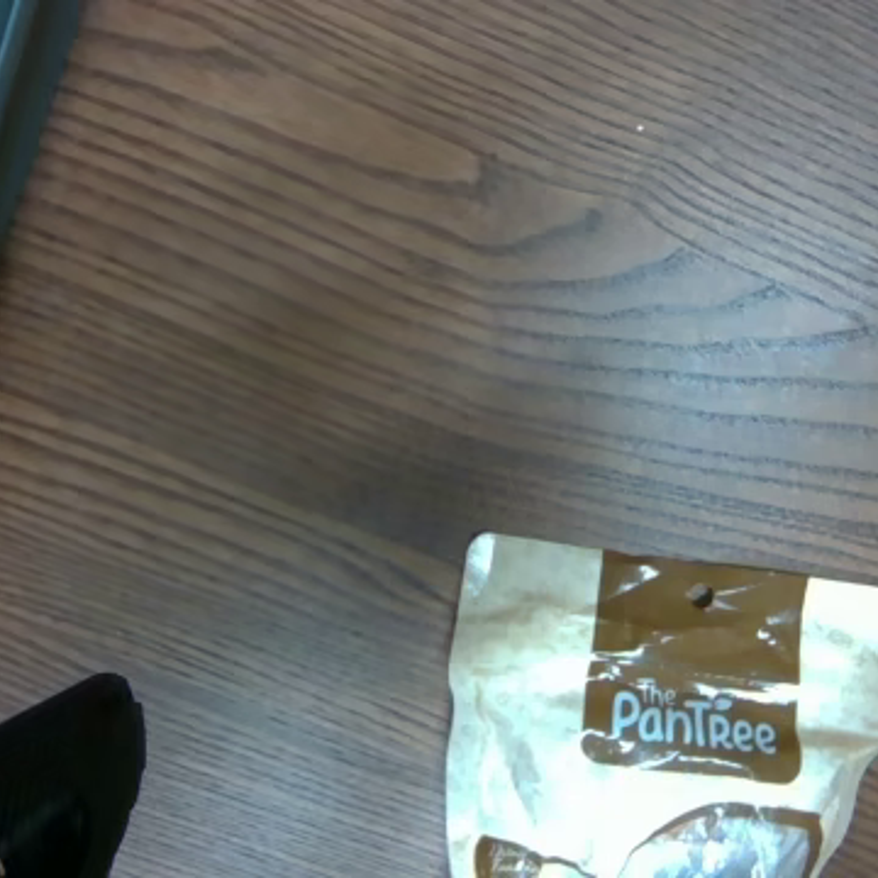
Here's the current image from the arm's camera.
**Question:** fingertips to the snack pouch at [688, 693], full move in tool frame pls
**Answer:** Right 0.045 m / down 0.109 m / forward 0.119 m.

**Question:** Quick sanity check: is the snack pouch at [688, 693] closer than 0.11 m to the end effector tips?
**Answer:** No.

